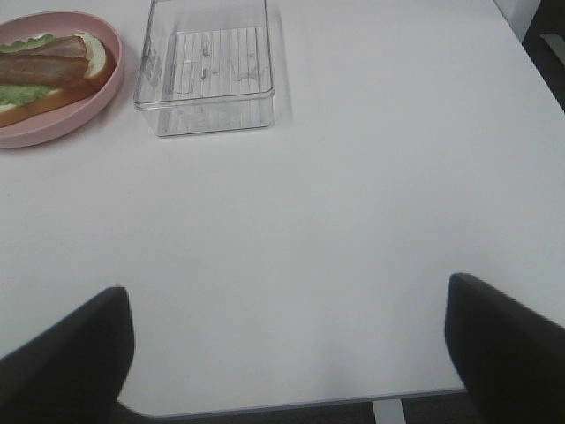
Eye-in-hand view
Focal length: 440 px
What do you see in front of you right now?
I see a white tabletop with a clear, slotted container near the far edge, a pink plate holding an open sandwich at the upper left, and dark gripper fingers at the bottom corners.

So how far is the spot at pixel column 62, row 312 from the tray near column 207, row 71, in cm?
Looks like 29.1 centimetres.

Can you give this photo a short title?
Sandwich and clear container on white table

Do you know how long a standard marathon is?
A standard marathon is about 42.2 kilometres long.

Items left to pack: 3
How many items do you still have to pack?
There are 3 items left to pack.

